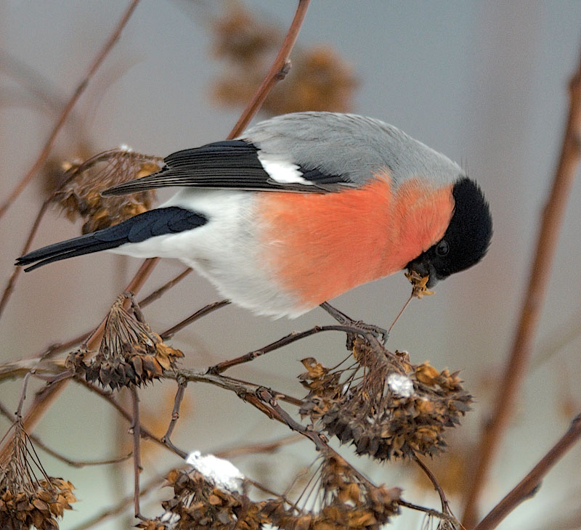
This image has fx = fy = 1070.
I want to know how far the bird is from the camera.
336 millimeters
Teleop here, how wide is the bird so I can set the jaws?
61 millimeters
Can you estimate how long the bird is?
150 millimeters
